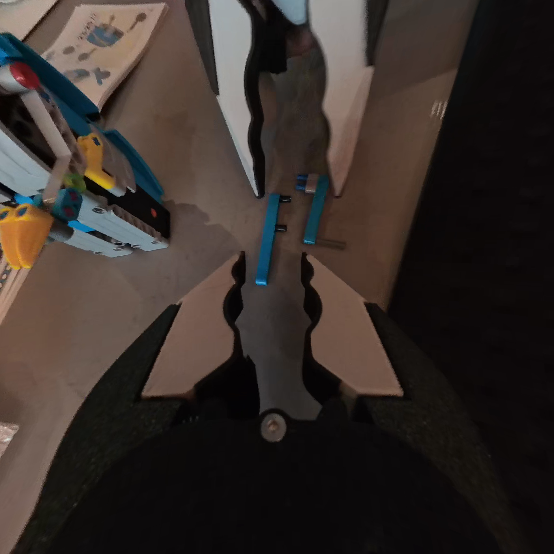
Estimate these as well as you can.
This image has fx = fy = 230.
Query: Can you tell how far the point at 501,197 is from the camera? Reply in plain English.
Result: The point at 501,197 sits about 5.4 in away.
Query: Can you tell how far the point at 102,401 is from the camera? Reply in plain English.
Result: The point at 102,401 sits about 2.4 in away.
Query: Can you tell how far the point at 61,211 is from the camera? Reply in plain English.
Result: The point at 61,211 sits about 3.7 in away.
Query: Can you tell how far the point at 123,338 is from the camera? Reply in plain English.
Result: The point at 123,338 sits about 6.9 in away.
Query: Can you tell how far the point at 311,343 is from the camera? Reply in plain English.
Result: The point at 311,343 sits about 3.0 in away.
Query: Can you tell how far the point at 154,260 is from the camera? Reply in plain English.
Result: The point at 154,260 sits about 7.4 in away.
